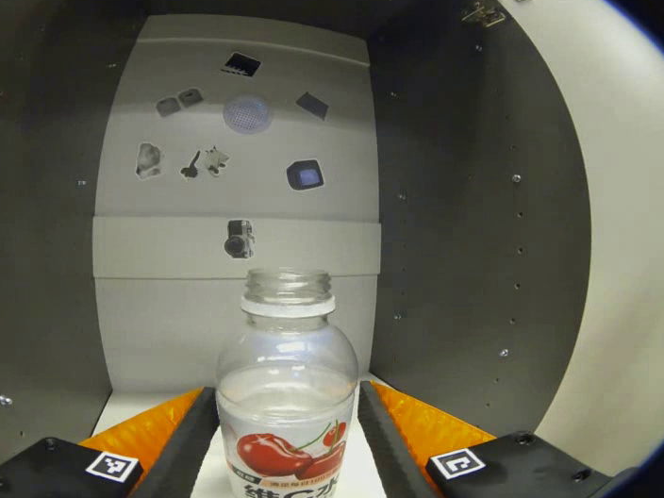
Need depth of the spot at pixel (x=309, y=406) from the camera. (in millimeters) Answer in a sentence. The camera depth at the spot at pixel (x=309, y=406) is 104 millimetres.
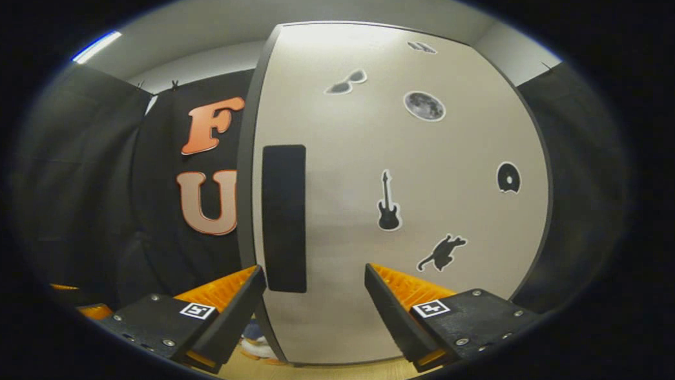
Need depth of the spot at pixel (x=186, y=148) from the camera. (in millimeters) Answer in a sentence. The camera depth at the spot at pixel (x=186, y=148) is 604 millimetres.
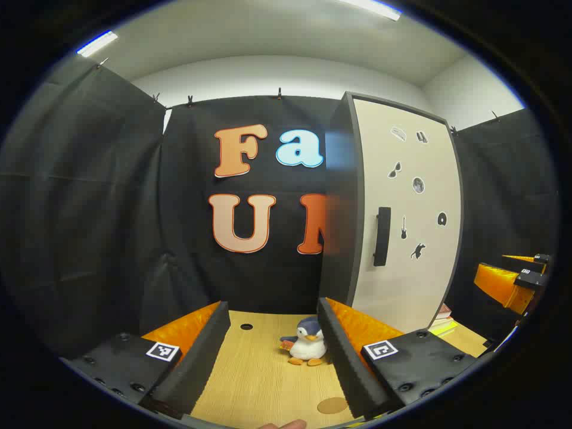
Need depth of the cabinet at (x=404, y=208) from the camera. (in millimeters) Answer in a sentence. The camera depth at the cabinet at (x=404, y=208) is 429 millimetres.
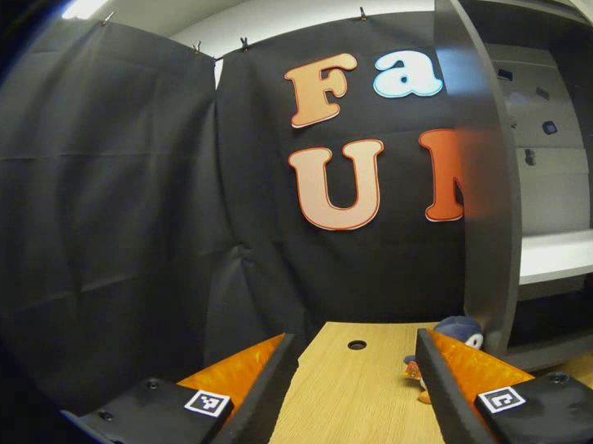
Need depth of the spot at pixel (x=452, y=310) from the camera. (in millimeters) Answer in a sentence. The camera depth at the spot at pixel (x=452, y=310) is 730 millimetres.
